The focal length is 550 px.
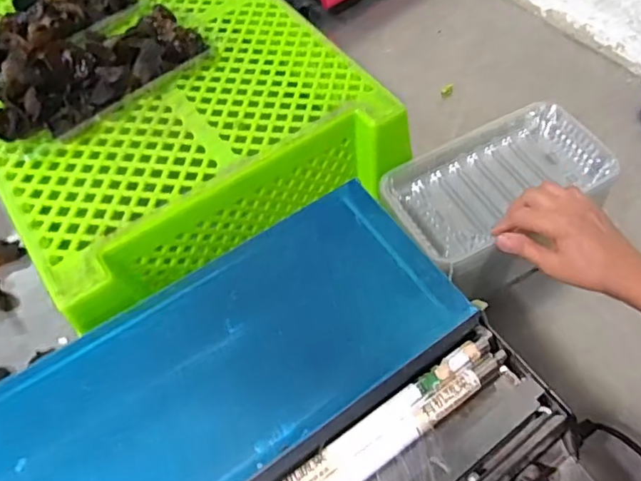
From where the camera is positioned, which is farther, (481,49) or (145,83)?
(481,49)

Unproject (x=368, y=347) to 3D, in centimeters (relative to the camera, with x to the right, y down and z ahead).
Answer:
(3.9, 8.1, 43.0)

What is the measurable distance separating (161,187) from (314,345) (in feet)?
0.716

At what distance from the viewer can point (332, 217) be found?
0.500 metres

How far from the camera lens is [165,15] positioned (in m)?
0.650

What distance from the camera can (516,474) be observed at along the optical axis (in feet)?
1.292

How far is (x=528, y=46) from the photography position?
0.846 meters

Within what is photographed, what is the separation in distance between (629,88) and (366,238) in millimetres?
572

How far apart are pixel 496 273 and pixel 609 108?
1.117ft

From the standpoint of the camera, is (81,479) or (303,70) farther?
(303,70)

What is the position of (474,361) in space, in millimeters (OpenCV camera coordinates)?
(117, 90, 408)

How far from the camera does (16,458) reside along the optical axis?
0.421 meters

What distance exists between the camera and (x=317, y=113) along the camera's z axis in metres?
0.569

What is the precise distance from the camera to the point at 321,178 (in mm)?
607

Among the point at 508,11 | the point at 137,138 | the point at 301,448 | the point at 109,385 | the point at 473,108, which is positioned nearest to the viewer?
the point at 301,448

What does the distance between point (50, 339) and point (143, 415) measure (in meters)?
0.308

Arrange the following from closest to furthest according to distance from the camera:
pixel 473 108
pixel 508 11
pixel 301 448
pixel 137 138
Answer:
pixel 301 448
pixel 137 138
pixel 473 108
pixel 508 11

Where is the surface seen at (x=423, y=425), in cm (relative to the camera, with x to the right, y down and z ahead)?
(7.4, 12.9, 38.7)

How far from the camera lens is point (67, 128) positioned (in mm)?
586

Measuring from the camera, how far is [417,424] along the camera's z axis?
1.273 ft

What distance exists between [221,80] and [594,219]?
411mm

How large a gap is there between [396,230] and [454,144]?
18.1 centimetres

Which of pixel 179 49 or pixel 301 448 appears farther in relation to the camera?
pixel 179 49
